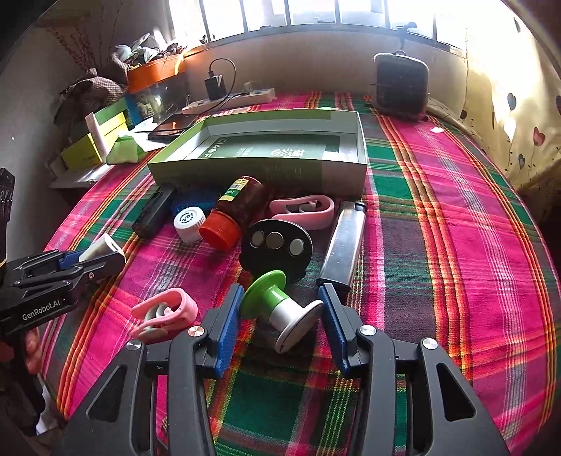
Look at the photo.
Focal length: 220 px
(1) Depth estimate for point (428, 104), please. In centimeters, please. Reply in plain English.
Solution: The range from the camera to point (428, 104) is 37 cm.
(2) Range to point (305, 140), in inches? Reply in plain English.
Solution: The estimated depth of point (305, 140) from the camera is 11 in.
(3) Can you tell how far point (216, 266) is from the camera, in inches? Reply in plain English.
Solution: From the viewpoint of this photo, point (216, 266) is 6 in away.
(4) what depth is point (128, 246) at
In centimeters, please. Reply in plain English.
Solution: In this image, the depth of point (128, 246) is roughly 18 cm.
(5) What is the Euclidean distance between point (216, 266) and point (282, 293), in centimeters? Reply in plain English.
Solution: The real-world distance between point (216, 266) and point (282, 293) is approximately 7 cm.
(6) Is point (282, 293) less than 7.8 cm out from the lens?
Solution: No
